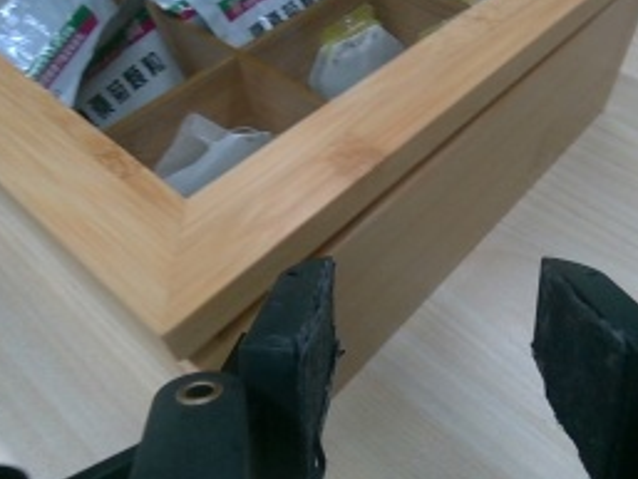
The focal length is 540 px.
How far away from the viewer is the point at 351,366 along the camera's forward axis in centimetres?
18.1

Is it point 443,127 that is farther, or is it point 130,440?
point 130,440

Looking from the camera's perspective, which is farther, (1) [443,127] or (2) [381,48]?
(2) [381,48]

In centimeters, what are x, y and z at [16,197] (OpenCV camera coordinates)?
(-6.6, -0.9, 12.8)

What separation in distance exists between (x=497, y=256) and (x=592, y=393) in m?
0.145

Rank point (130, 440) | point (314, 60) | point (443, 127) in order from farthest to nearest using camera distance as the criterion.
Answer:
point (314, 60), point (130, 440), point (443, 127)

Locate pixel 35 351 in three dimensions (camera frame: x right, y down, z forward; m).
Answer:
(-0.103, 0.041, 0.211)

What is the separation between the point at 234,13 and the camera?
198mm

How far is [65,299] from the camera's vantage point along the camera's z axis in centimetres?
22.4

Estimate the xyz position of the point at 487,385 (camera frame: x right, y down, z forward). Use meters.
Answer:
(0.059, 0.051, 0.180)

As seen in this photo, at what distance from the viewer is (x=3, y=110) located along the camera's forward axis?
0.478 ft

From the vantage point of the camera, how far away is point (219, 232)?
115 millimetres

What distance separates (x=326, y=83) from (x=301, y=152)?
9.1cm

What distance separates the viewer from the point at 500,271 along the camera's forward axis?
0.679ft

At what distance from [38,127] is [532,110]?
148mm

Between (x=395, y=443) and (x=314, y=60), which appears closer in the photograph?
(x=395, y=443)

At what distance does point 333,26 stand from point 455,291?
11.0cm

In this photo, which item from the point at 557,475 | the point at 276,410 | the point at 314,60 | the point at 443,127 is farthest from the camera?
the point at 314,60

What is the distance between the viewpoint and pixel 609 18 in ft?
0.618

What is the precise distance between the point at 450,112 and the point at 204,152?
0.078 metres

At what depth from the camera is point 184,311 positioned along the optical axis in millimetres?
104

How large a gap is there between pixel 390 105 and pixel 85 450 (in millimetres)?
148

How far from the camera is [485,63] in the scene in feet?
0.471
